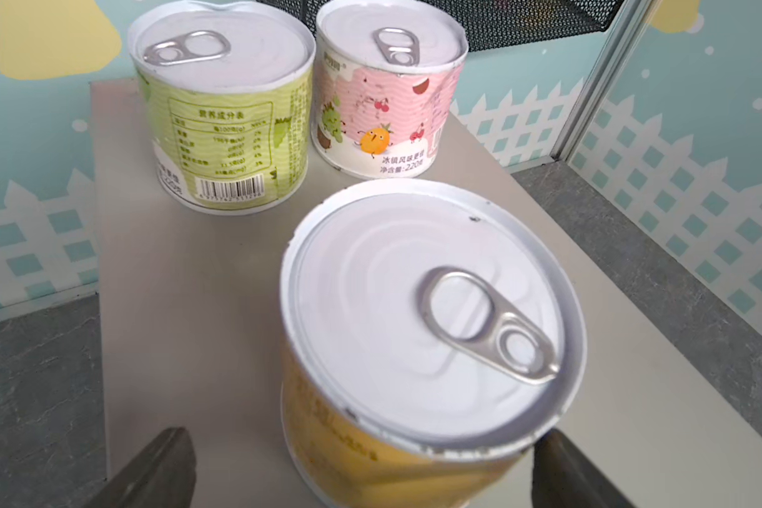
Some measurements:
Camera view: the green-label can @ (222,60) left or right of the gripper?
left
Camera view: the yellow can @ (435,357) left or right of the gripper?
right
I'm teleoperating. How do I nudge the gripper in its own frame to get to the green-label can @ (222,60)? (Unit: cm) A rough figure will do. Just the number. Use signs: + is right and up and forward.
[-5, 6, 11]
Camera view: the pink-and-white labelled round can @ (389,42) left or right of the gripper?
right
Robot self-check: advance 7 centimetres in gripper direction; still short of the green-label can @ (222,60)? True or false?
true
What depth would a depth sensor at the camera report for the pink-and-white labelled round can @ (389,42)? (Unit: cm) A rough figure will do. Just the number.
20
